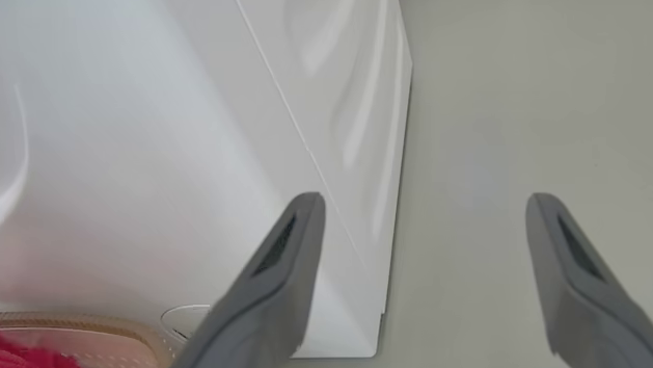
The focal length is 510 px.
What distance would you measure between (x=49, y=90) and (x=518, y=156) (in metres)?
0.495

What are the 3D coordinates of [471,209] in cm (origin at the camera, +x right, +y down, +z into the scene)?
(16.4, 2.9, 56.4)

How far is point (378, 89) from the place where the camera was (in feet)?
1.710

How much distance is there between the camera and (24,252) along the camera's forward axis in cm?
38.1

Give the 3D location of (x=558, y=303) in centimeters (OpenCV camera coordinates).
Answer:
(3.9, 2.0, 8.2)

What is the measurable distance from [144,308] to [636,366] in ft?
1.331

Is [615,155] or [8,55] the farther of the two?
[615,155]

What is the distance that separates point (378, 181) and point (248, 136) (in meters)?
0.254

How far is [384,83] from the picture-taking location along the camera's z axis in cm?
55.4

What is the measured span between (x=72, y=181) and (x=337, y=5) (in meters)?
0.230

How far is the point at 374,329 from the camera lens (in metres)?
0.450

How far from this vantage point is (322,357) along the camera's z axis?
50.0 centimetres

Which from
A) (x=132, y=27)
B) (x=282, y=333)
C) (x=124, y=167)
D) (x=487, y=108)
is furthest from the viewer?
(x=487, y=108)

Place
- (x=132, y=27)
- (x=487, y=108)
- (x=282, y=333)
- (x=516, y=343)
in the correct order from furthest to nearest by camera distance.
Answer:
(x=487, y=108)
(x=516, y=343)
(x=132, y=27)
(x=282, y=333)

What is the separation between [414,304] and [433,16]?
0.551 metres

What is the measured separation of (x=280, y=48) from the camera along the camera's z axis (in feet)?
0.987

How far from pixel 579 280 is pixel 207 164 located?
0.223 m

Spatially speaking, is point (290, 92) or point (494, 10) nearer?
point (290, 92)

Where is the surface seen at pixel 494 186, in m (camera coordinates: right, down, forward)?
(0.195, 0.003, 0.575)

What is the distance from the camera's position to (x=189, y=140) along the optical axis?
0.263 m

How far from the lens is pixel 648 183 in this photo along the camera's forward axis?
0.508 metres

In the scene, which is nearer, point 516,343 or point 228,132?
point 228,132

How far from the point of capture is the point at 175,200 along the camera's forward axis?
0.303 metres
